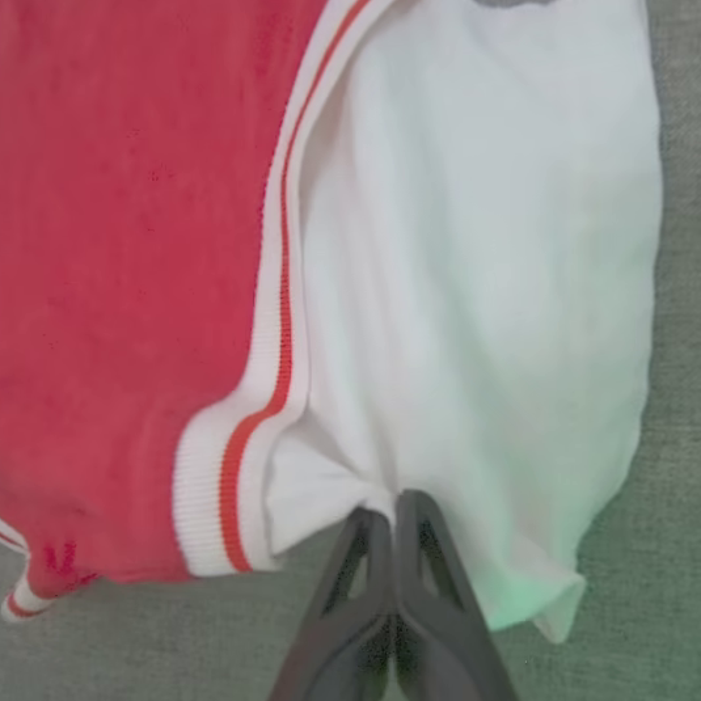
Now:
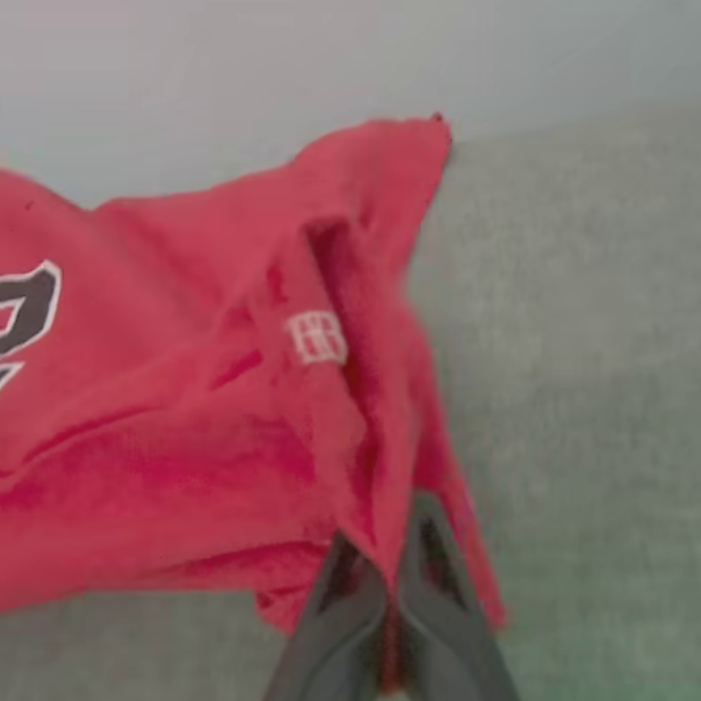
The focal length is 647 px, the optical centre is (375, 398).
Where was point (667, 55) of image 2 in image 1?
out of view
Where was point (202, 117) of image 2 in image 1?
out of view
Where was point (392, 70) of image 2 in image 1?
out of view
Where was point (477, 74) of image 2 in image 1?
out of view
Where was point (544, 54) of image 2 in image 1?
out of view
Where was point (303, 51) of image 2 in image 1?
out of view
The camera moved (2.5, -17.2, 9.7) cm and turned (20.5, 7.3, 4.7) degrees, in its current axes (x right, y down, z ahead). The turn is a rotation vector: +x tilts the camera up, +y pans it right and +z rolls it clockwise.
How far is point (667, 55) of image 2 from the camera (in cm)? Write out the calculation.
Match in image 1: out of view, so can't triangulate
Depth by eye ≈ 30.1 cm
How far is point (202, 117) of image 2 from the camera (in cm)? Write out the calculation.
Match in image 1: out of view, so can't triangulate
Depth by eye ≈ 31.6 cm
